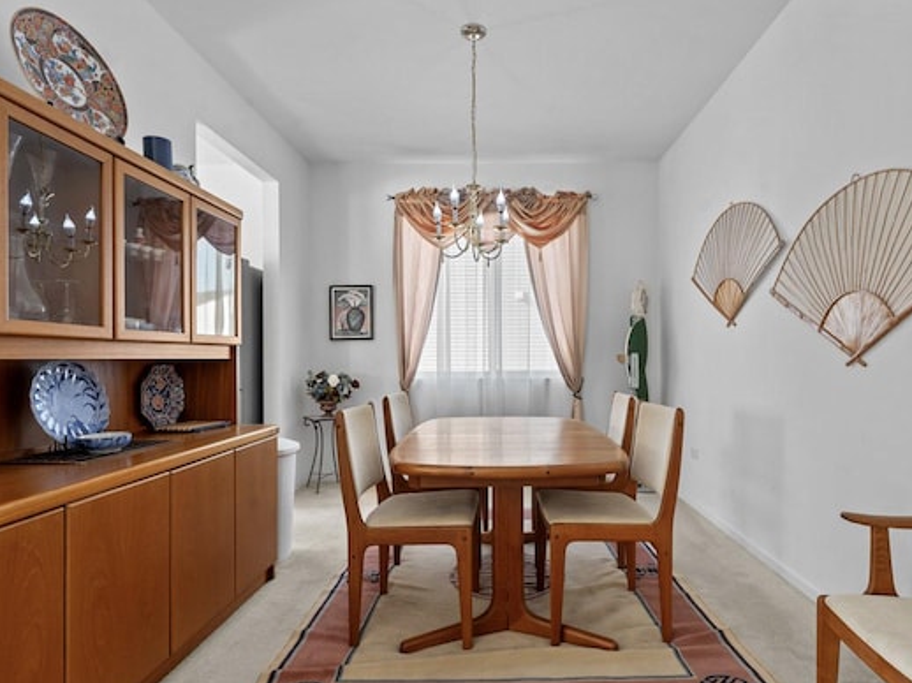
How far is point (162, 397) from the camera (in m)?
2.63
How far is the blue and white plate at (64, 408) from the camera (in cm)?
201.6
